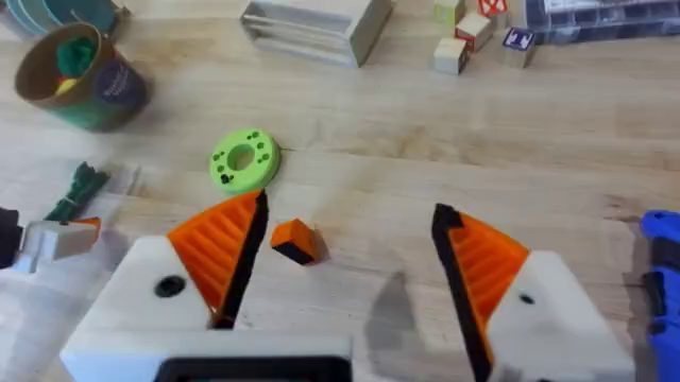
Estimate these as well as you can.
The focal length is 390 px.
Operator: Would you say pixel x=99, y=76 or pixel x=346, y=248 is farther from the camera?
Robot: That's pixel x=99, y=76.
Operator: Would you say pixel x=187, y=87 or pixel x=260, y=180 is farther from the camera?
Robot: That's pixel x=187, y=87.
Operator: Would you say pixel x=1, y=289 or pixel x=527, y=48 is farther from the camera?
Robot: That's pixel x=1, y=289.
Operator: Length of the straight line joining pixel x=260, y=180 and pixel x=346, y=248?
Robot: I get 0.136 meters.
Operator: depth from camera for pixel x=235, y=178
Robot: I'd say 0.472 meters.
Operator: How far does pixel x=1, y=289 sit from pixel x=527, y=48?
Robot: Roughly 0.733 meters in a straight line.
